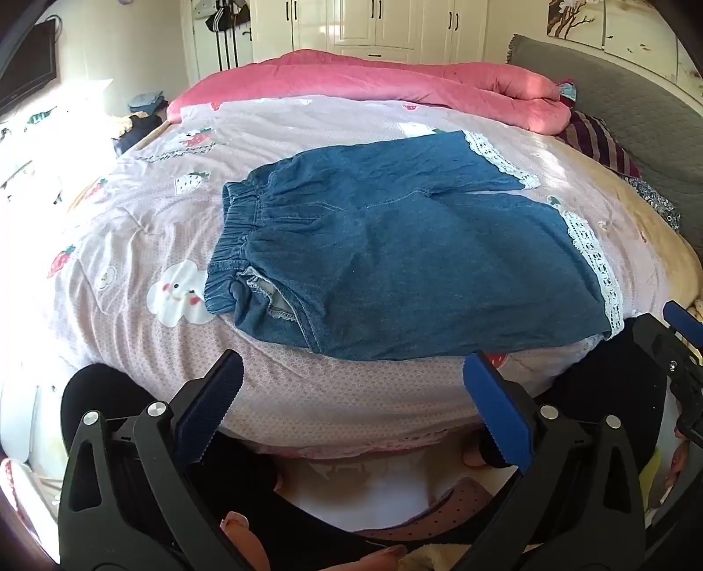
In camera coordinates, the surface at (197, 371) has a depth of 8 in.
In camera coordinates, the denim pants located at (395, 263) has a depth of 10 in.
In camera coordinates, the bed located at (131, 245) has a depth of 10 in.
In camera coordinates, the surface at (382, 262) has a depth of 10 in.
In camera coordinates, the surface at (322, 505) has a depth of 18 in.
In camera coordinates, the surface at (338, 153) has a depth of 15 in.
